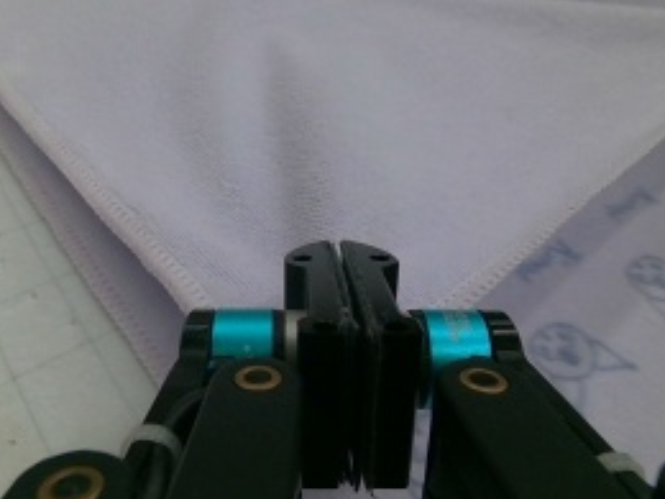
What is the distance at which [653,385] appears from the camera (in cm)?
16.4

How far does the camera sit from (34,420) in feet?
0.40

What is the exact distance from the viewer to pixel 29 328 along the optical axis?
0.446ft

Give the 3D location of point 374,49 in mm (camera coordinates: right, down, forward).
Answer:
(18, -86, 244)

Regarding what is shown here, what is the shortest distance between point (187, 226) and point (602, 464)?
0.13 metres

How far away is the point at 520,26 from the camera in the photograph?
0.927 ft

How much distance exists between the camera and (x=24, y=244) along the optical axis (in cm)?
15.3

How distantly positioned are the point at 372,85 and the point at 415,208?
0.220 feet

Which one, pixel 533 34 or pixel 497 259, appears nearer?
pixel 497 259

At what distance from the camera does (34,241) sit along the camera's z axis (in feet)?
0.51

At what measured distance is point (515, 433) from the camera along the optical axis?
6.4 cm

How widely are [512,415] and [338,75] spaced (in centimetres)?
18.3

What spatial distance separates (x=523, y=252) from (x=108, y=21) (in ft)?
0.60

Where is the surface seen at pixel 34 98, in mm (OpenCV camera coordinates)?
(-106, -54, 188)

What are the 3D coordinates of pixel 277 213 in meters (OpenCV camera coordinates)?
(-0.017, -0.011, 0.172)

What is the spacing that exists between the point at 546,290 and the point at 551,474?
0.13 meters

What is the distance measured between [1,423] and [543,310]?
0.15m

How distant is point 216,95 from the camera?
0.20 metres

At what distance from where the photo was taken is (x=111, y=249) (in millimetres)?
157

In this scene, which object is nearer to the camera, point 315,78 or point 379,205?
point 379,205

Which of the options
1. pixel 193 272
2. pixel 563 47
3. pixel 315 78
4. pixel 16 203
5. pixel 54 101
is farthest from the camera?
pixel 563 47

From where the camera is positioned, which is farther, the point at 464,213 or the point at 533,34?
the point at 533,34

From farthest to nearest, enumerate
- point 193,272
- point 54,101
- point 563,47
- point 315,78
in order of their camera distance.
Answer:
point 563,47 > point 315,78 > point 54,101 > point 193,272
